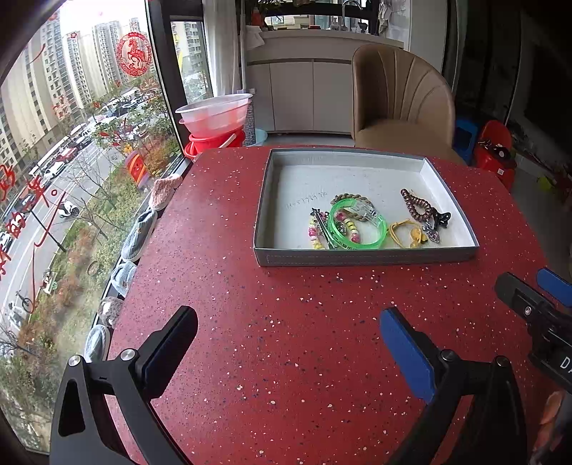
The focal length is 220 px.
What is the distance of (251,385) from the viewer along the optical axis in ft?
0.563

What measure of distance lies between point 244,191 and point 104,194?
700 millimetres

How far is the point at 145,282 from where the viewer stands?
24.0 cm

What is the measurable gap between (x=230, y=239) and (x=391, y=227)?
8.22 inches

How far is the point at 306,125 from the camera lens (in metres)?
1.463

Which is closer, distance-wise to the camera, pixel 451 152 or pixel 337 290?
pixel 337 290

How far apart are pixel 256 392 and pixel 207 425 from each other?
6.2 cm

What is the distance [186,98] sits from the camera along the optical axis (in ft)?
3.027

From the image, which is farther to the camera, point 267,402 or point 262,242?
point 262,242

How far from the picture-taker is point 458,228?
253 mm

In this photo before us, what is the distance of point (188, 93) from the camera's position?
1.018 m

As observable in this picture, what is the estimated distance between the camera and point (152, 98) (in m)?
0.752

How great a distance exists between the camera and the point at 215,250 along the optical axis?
10.53 inches

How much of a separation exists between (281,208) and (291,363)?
19.9 centimetres

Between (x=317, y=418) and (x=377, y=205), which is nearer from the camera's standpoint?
(x=317, y=418)

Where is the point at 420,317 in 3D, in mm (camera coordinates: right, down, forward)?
(144, 79, 200)

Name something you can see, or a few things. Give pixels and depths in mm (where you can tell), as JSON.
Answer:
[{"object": "heart charm", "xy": [434, 236], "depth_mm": 257}, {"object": "beaded bracelet", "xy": [315, 235]}, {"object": "red table", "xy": [286, 322], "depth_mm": 210}, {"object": "braided brown bracelet", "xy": [348, 196]}, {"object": "grey shallow tray", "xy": [364, 256], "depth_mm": 226}, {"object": "tan chair", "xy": [400, 107], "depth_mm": 808}]

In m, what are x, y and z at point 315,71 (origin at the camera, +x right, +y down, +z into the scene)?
(0.174, -1.135, 1.109)
